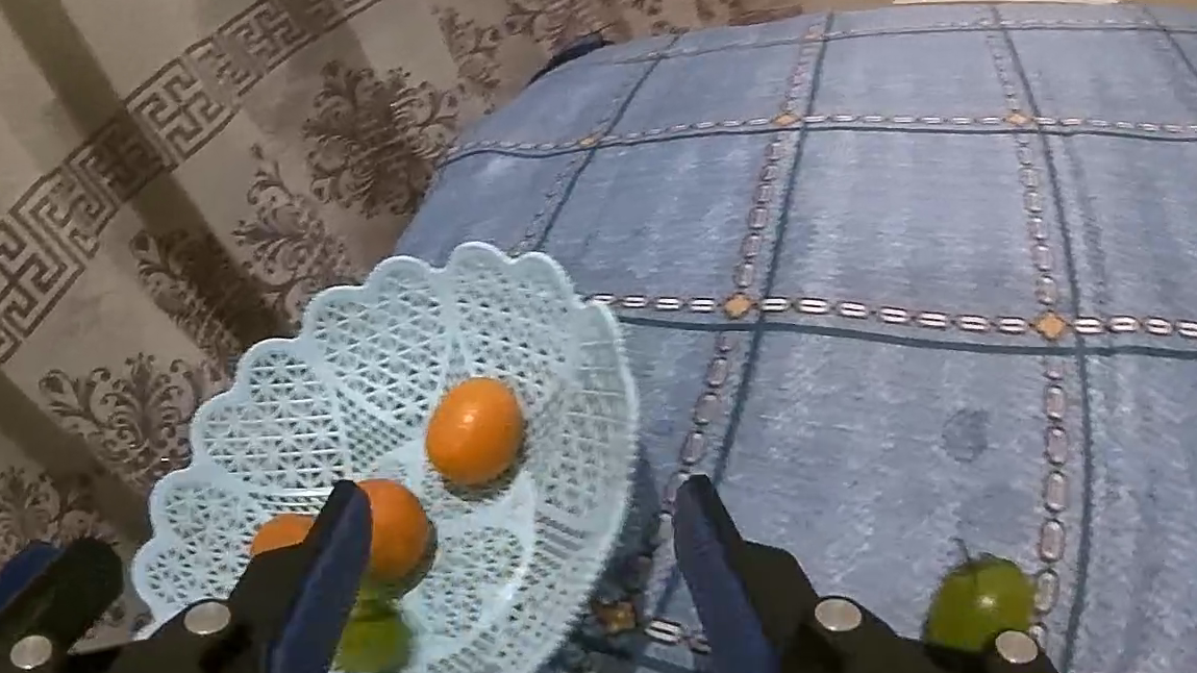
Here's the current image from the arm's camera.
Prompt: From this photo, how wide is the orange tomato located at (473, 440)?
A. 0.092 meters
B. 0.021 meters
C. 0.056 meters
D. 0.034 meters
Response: D. 0.034 meters

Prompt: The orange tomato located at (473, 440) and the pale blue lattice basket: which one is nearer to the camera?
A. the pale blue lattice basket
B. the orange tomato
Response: B. the orange tomato

